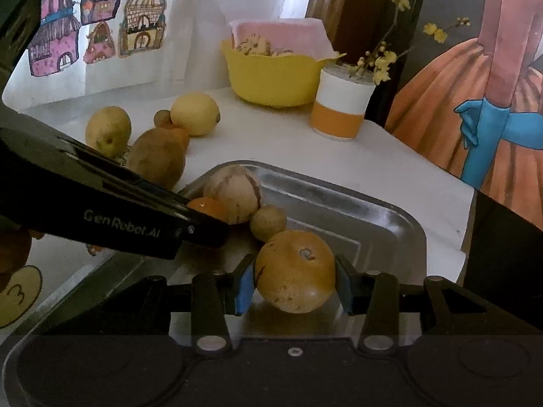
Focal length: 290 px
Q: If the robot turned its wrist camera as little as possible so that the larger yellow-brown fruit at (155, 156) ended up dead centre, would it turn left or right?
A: left
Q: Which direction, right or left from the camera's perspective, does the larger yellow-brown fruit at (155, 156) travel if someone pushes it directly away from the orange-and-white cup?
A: left
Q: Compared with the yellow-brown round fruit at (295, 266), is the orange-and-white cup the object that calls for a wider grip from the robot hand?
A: yes
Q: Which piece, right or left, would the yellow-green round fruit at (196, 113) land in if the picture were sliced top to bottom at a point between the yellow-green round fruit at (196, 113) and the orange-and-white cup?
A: left
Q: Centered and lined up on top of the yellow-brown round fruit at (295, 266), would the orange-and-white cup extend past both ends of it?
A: yes
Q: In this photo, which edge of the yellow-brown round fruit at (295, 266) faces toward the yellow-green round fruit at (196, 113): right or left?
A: left
